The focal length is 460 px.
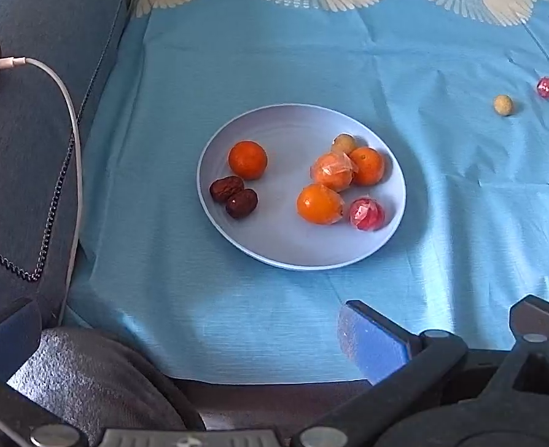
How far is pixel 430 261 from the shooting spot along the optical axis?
400 mm

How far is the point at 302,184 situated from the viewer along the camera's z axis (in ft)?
1.43

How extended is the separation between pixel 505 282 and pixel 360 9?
445 mm

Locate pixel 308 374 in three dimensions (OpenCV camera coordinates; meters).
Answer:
(0.030, 0.119, 0.350)

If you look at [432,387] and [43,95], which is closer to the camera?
[432,387]

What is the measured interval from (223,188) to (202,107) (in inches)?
5.09

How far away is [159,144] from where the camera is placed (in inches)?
17.70

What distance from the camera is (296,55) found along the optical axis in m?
0.56

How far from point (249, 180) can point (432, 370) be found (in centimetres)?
36.3

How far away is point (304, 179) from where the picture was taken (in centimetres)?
44.1

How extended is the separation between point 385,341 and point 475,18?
0.70m

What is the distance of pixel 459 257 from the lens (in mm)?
402

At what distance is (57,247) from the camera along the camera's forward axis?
33.9 centimetres

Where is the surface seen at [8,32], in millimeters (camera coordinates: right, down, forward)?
(-235, -173, 335)

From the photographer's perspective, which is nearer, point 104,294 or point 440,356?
point 440,356

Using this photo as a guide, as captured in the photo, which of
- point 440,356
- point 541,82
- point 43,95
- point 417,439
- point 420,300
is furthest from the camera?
point 541,82

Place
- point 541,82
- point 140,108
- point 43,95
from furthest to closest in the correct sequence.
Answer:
point 541,82
point 140,108
point 43,95

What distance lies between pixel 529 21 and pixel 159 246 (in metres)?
0.71

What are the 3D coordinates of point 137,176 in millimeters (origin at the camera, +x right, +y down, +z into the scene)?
(-130, -45, 420)

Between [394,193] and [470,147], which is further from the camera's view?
[470,147]

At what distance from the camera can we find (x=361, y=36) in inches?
23.10

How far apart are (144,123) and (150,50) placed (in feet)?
0.46

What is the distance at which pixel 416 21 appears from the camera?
24.33 inches
